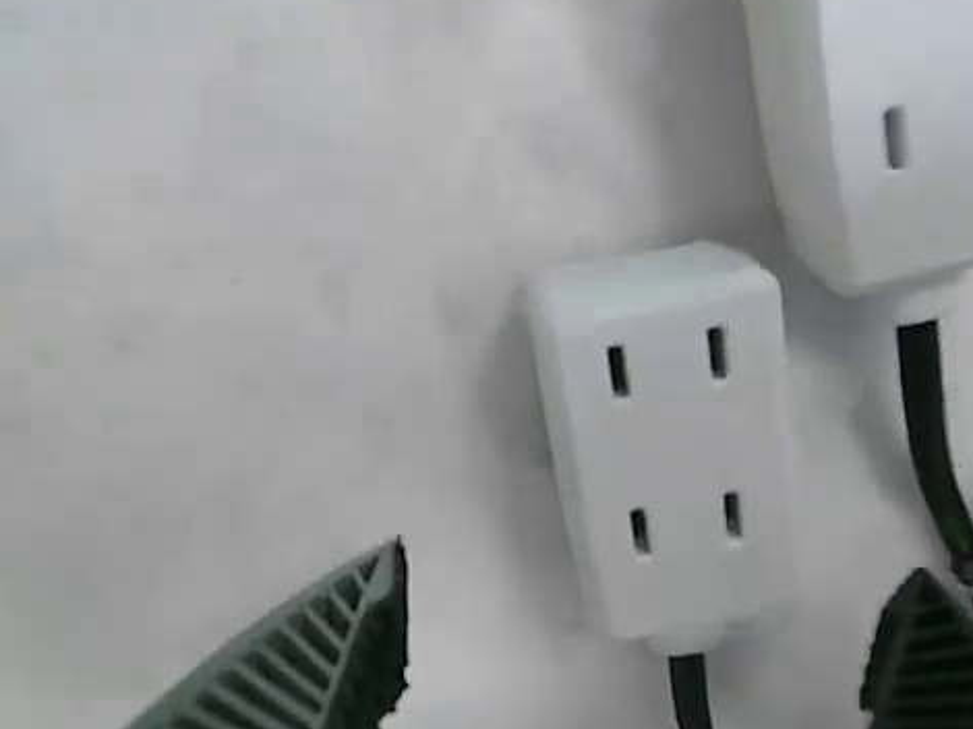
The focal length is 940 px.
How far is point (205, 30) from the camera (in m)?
0.107
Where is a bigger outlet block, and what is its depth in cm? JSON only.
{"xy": [897, 73], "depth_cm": 10.0}
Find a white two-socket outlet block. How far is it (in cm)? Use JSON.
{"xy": [671, 444], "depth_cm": 11.5}
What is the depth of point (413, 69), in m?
0.108
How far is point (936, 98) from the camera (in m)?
0.101
